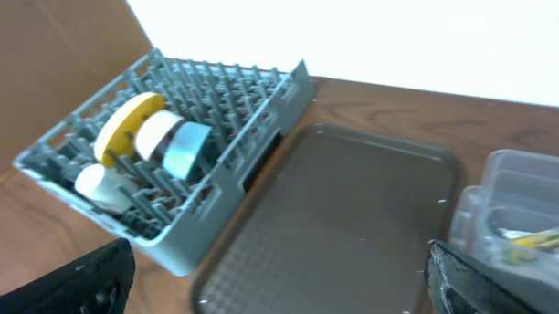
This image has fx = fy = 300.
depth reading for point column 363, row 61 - 64.0 centimeters.
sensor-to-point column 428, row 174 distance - 47.8 centimeters.
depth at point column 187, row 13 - 81.7 centimeters.
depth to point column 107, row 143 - 52.6 centimeters.
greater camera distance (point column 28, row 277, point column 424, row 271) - Point column 28, row 277.
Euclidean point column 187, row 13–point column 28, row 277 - 71.5 centimeters.
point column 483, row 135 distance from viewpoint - 50.5 centimeters.
